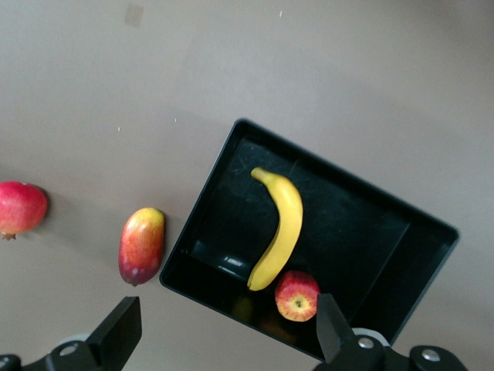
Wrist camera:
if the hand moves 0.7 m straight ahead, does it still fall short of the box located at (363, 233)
no
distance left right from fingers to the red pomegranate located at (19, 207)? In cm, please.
From here, 31.6 cm left.
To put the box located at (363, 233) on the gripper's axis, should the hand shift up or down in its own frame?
Move the gripper down.
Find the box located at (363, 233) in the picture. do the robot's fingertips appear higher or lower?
The robot's fingertips are lower in the picture.
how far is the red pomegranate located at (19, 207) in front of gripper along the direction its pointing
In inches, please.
About 10.1 in along the axis.
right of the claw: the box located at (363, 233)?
yes
